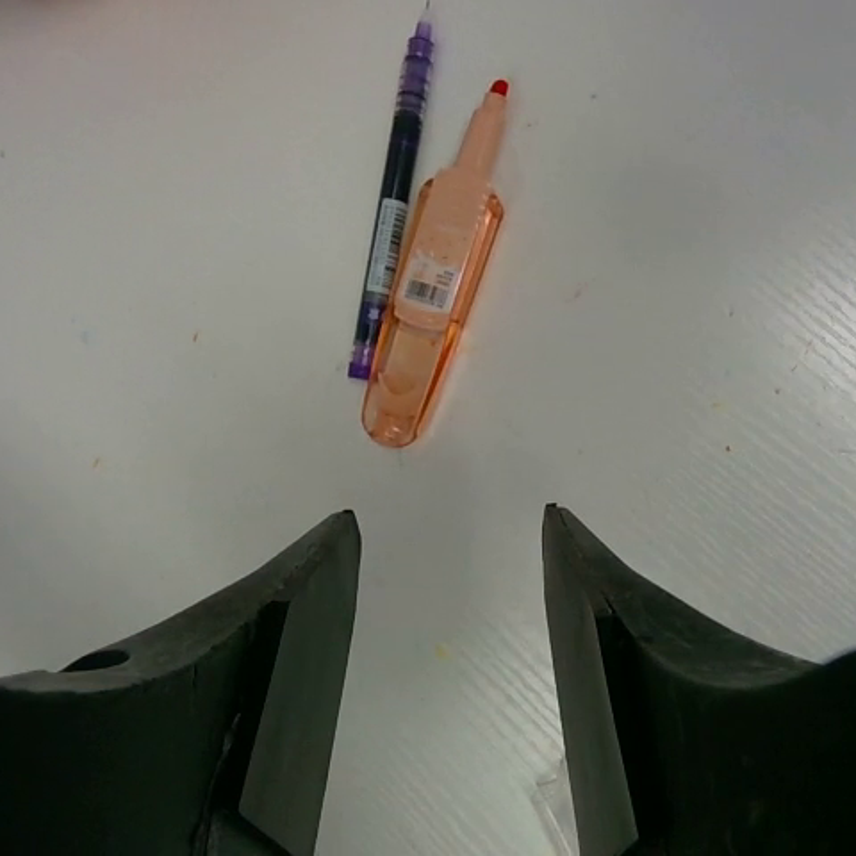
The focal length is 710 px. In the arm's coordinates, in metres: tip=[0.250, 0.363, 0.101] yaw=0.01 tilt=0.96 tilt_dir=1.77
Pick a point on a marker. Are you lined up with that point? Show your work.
Marker: pixel (418, 63)
Where the gripper would land if it went straight down: (517, 508)
Error right in the picture: about -0.027 m
Error up in the picture: about 0.138 m
Picture right, in the arm's axes = (cos(yaw), sin(yaw)) = (cos(0.01), sin(0.01)) = (1.000, 0.010)
Picture up, in the arm's axes = (-sin(yaw), cos(yaw)) = (-0.010, 1.000)
Move = error right * picture right + error up * picture up = -0.027 * (1.000, 0.010) + 0.138 * (-0.010, 1.000) = (-0.028, 0.138) m
Target = tip + move = (0.250, 0.363) + (-0.028, 0.138) = (0.222, 0.501) m
Distance to move = sqrt((-0.028)^2 + 0.138^2) = 0.141 m
Lined up (within 0.02 m)? 0.141 >= 0.02, so no
